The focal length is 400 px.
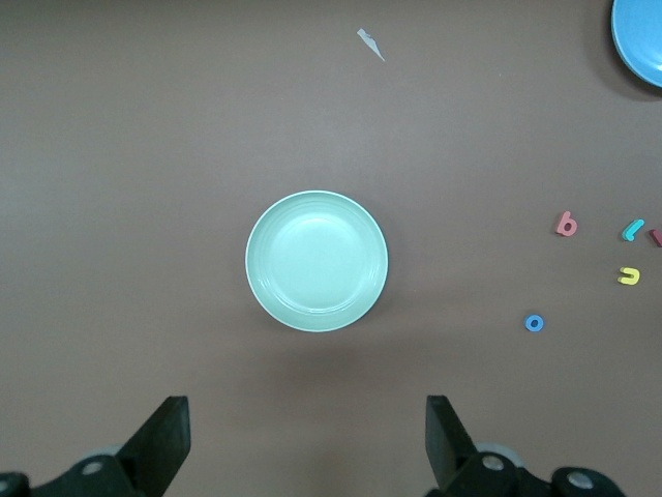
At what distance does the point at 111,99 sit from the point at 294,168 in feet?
0.91

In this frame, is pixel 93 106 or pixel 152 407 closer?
pixel 93 106

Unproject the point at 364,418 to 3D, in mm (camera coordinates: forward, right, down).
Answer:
(604, 46, 250)

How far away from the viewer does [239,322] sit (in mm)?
594

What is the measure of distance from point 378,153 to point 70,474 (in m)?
0.52

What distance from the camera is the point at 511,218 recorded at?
0.57m

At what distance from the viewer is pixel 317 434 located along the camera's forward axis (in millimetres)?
609

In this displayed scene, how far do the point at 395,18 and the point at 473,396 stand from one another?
1.804ft

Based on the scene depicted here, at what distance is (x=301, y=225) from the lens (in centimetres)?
57.1

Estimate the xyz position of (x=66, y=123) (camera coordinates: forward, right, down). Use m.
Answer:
(0.568, -0.383, -0.185)

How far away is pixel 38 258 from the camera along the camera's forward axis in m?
0.59

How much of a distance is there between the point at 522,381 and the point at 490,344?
7.6 centimetres

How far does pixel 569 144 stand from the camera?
21.80 inches

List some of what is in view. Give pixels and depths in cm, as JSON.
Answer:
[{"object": "green plate", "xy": [316, 261], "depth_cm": 57.6}]

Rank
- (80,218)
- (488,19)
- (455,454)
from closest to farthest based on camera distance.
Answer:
(455,454)
(488,19)
(80,218)

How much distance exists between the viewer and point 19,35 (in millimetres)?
556

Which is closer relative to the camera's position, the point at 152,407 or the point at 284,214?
the point at 284,214

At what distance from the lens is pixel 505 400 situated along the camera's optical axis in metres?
0.59
